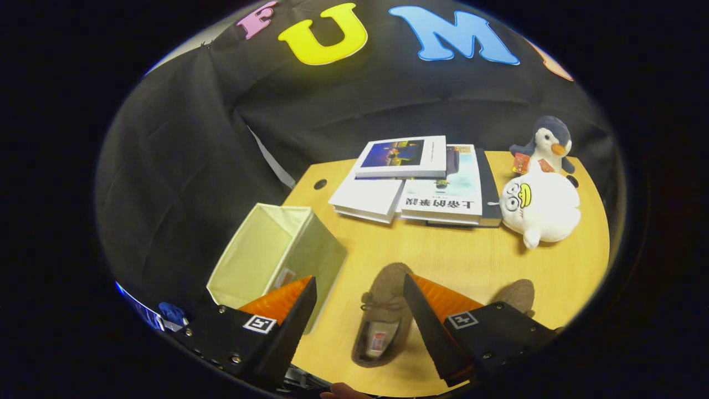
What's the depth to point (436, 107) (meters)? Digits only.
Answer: 0.459
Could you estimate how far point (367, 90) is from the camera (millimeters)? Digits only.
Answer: 487
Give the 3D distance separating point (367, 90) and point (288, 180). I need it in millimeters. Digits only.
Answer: 820
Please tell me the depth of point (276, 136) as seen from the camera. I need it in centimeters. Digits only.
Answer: 79.2
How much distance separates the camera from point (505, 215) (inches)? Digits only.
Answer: 10.8
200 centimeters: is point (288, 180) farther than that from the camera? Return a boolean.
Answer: False
